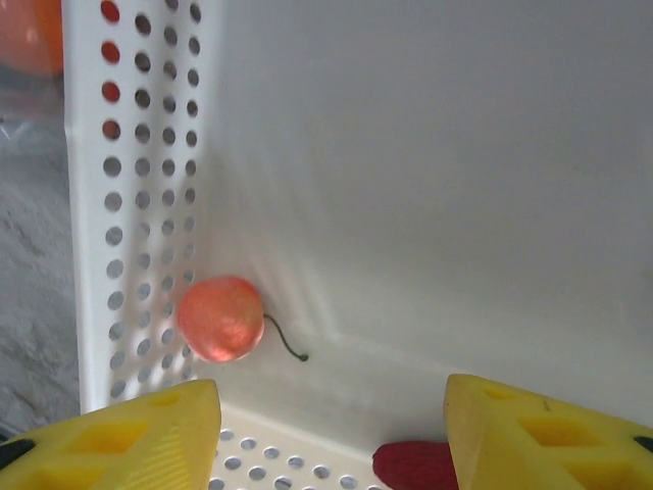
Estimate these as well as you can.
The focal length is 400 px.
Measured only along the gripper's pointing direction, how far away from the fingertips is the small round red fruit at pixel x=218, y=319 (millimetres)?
89 mm
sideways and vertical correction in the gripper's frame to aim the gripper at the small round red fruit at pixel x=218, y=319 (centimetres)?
Left 5.3 cm, down 4.2 cm
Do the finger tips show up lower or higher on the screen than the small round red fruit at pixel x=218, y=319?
Lower
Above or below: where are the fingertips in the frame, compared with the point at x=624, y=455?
Above
